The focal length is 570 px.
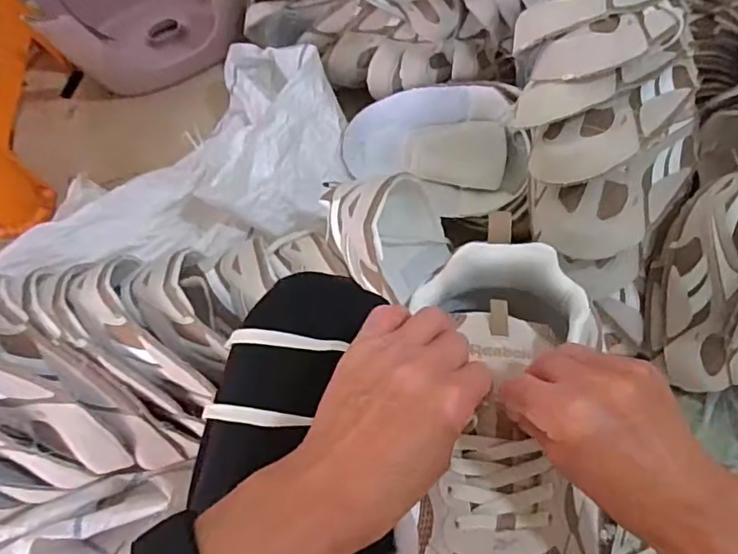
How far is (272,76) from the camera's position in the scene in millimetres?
892

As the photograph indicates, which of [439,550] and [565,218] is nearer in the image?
[439,550]

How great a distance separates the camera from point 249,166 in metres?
0.729

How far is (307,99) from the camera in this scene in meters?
0.768

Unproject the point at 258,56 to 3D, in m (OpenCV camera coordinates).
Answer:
(-0.156, -0.331, 0.893)

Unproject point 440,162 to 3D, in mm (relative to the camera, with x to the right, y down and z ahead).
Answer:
(104, -158, 781)

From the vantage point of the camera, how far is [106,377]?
1.868ft

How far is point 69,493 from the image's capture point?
0.589 metres

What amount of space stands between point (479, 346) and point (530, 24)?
38.2cm

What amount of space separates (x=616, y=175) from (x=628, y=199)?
0.028 meters

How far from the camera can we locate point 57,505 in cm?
58.4

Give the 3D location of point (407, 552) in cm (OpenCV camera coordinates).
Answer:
(2.4, 15.8, 32.4)

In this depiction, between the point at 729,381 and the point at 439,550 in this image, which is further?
the point at 729,381

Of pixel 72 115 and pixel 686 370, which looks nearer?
pixel 686 370

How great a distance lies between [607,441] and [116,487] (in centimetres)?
52.8

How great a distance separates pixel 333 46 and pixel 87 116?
16.72 inches

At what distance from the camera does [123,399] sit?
570 mm

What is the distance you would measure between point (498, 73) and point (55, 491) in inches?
28.34

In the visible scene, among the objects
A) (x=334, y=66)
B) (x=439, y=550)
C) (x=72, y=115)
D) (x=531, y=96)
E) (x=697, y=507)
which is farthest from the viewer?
(x=72, y=115)

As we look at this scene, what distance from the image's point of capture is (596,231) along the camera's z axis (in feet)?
1.779

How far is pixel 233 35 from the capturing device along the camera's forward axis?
954 mm

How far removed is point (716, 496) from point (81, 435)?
1.743 feet

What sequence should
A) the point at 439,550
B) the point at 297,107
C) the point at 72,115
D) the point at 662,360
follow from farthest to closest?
the point at 72,115
the point at 297,107
the point at 662,360
the point at 439,550
